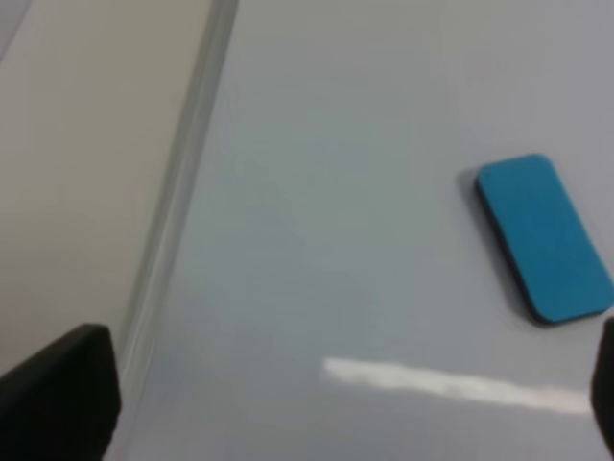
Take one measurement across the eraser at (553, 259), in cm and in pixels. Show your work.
Real span: about 11.3 cm
Edges: (508, 159), (580, 318)
Span in the image = sqrt((580 - 508)^2 + (318 - 159)^2) = 175 px
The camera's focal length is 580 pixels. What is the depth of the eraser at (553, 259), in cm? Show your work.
Distance = focal length * real span / span in the image = 580 * 11.3 / 175 = 37.5 cm
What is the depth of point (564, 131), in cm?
42.3
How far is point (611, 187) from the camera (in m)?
0.400
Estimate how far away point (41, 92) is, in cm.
48.7
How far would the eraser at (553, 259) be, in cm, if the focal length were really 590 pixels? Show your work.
Distance = focal length * real span / span in the image = 590 * 11.3 / 175 = 38.1 cm
